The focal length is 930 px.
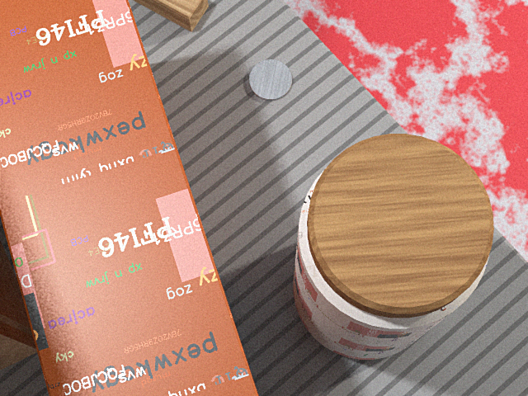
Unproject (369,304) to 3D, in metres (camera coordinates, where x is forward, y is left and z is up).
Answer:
(0.320, -0.036, -0.037)

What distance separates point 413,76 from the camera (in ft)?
3.788

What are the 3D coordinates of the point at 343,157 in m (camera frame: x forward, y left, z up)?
(0.332, -0.028, 0.014)

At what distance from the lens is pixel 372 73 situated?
1.156 meters

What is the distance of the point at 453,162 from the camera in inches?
13.04

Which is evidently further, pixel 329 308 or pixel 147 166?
pixel 329 308

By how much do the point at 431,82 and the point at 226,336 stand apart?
0.896 metres

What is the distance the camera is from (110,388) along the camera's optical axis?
300mm

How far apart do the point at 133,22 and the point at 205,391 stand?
0.433ft

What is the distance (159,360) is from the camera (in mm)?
302

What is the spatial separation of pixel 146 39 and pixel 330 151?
117 millimetres

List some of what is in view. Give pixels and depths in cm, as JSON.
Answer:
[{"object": "jar", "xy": [389, 244], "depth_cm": 32.4}]

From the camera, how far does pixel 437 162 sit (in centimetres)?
33.1

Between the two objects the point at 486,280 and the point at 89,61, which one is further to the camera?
the point at 486,280

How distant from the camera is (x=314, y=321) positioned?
0.411 m

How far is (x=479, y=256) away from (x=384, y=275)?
3.4 centimetres

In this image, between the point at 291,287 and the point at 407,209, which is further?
the point at 291,287

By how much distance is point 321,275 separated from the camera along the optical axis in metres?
0.338
